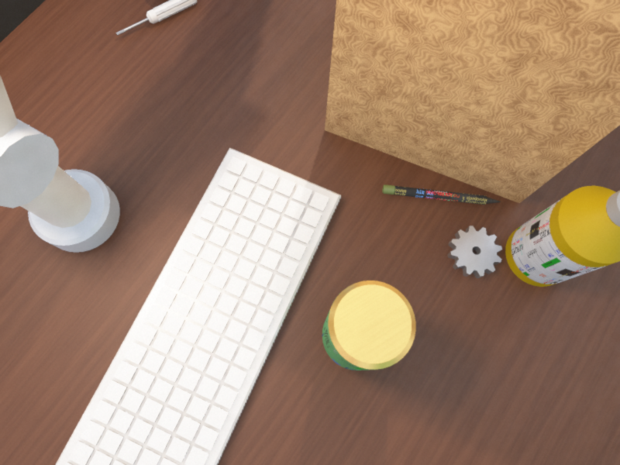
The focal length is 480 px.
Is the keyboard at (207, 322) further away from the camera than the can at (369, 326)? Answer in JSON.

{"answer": true}

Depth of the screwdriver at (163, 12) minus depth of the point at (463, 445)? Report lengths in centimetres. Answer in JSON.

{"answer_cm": 11.3}

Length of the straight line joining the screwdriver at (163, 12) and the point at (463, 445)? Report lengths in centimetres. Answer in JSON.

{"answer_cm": 56.4}

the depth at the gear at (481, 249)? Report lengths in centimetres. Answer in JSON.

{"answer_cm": 49.1}

